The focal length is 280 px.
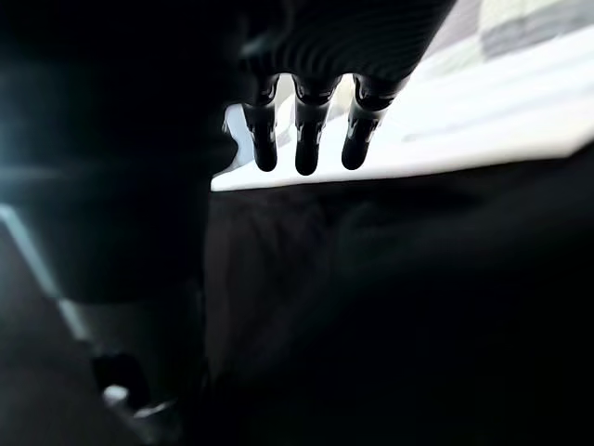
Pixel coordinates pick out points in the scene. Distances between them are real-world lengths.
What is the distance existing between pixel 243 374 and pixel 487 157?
167 millimetres

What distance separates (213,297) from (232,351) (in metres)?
0.031

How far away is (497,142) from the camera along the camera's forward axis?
0.210 m

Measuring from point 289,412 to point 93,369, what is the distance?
5.7 centimetres

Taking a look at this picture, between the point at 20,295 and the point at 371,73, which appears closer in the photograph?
the point at 371,73

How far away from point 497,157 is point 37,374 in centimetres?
23.5

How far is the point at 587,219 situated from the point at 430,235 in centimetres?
6.3

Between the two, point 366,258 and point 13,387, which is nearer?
point 13,387

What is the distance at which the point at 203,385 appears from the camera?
74 mm

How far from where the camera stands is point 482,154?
0.179m

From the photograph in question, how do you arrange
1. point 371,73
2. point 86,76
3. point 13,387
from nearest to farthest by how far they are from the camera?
1. point 86,76
2. point 371,73
3. point 13,387

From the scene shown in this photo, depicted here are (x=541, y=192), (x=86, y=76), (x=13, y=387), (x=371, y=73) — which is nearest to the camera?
(x=86, y=76)

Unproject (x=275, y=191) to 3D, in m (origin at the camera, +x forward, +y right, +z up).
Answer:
(0.220, -0.011, 0.033)

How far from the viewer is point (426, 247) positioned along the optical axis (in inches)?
5.54

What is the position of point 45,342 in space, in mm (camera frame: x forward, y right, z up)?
(110, -96, -43)

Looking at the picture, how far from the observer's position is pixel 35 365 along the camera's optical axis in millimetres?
104

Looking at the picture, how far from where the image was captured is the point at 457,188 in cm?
13.2

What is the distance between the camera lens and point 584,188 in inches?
4.92

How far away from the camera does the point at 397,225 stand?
13.7cm

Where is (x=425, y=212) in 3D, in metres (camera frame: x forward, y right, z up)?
(0.132, 0.064, 0.010)

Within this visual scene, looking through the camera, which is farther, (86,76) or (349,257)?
(349,257)

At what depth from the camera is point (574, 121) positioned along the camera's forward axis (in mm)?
182
